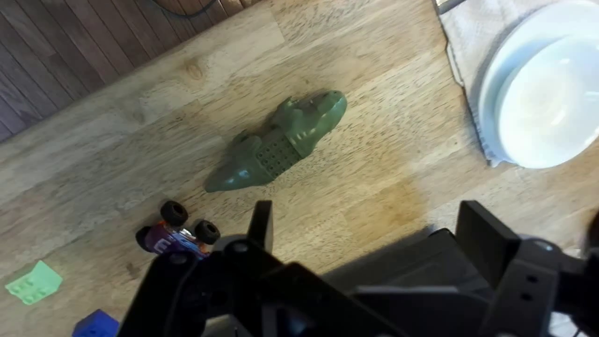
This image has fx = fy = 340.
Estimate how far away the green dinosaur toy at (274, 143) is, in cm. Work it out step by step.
Real size ≈ 15.8 cm
Edges: (209, 192), (342, 93)
Size in pixels = √((342 − 209)² + (192 − 93)²) = 166 px
Depth = focal length × real size ÷ size in pixels = 340 × 15.8 ÷ 166 = 32.4 cm
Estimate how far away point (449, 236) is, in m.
0.428
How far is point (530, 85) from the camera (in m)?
0.347
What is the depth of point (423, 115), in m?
0.374
